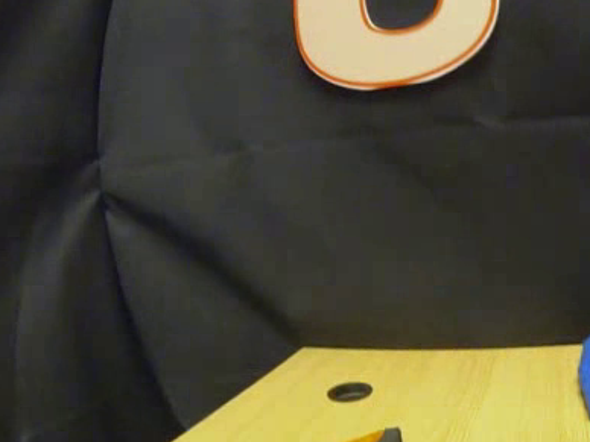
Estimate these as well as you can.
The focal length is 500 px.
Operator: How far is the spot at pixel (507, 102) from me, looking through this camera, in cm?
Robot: 50.3 cm.
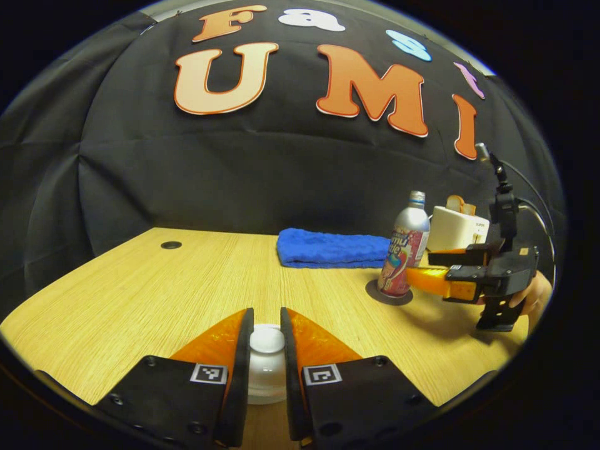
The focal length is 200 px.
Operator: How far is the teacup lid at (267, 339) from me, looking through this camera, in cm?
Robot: 10.0 cm.
